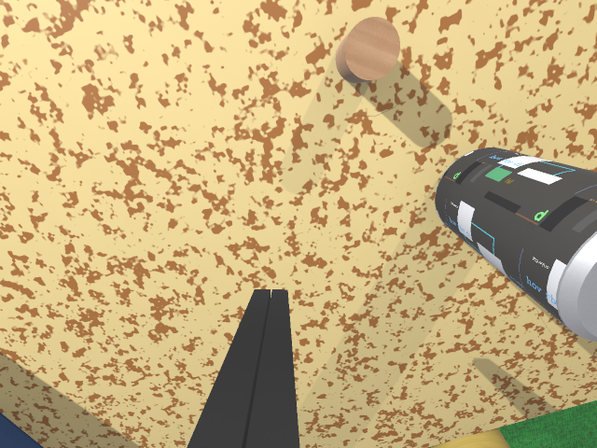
the cylinder at (368, 50) distance to camera (inches) = 6.2
the can at (530, 227)/pixel (332, 265) closer to camera = can at (530, 227)
the can at (530, 227) / the cylinder at (368, 50) distance (inches) = 4.6
camera-to-pixel (478, 172) distance (inches) = 7.3
camera-to-pixel (158, 292) distance (inches) = 10.1
pixel (478, 172) distance from pixel (84, 287) (inches) = 12.2
pixel (103, 261) camera distance (inches) = 9.6
